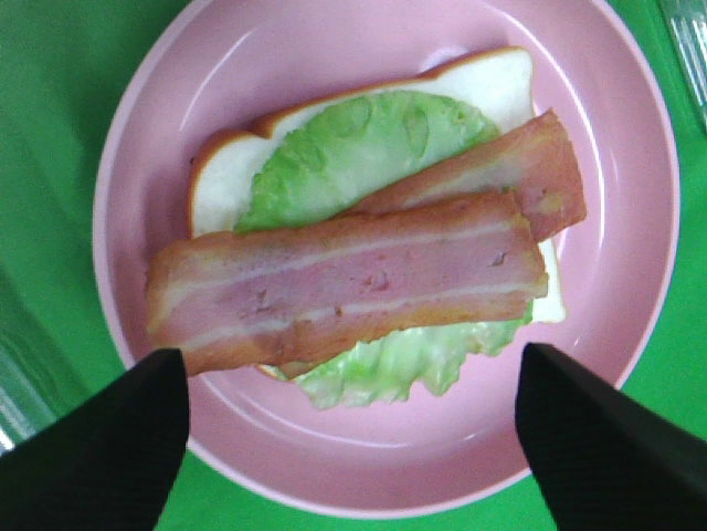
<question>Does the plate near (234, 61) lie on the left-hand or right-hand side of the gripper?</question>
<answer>left</answer>
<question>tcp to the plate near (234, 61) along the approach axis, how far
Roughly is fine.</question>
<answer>approximately 0.09 metres</answer>
